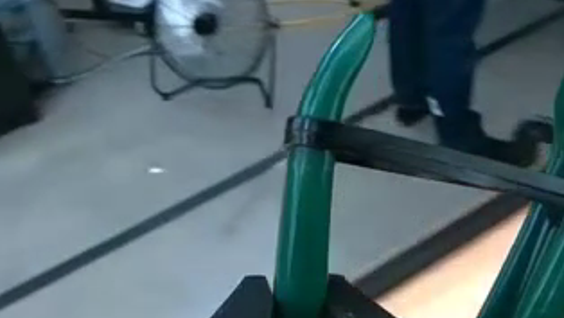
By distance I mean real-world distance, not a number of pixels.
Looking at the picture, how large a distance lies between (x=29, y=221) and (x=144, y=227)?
47.8 centimetres

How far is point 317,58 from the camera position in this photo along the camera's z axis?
2.792m

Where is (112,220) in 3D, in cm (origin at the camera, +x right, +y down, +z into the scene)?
(-61.2, 21.9, 203.9)

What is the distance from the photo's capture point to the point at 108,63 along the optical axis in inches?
121.19

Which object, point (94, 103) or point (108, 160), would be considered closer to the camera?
point (108, 160)

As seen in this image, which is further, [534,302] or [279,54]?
[279,54]

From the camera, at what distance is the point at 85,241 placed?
195.8 cm

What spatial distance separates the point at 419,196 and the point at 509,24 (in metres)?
1.295

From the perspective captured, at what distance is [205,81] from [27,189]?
2.828ft

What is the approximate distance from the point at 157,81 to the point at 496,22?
5.316ft

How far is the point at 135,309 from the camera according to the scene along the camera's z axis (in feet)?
5.531

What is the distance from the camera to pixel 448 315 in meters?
0.486

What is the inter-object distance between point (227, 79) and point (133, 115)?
1.553ft

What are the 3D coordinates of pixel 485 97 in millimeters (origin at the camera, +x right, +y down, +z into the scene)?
(785, -233, 2346)

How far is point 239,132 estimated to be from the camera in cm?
238.6

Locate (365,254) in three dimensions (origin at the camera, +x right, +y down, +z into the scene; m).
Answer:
(0.245, 0.286, 1.747)

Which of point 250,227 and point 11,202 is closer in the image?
point 250,227

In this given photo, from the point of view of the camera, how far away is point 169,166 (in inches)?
89.10

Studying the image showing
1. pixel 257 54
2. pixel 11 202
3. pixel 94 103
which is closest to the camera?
pixel 11 202

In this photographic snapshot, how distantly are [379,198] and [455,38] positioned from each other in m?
0.543

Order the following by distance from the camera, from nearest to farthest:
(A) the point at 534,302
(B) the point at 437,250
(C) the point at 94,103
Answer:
1. (A) the point at 534,302
2. (B) the point at 437,250
3. (C) the point at 94,103

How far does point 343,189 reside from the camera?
2.001 meters

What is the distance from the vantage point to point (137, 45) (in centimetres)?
318.8
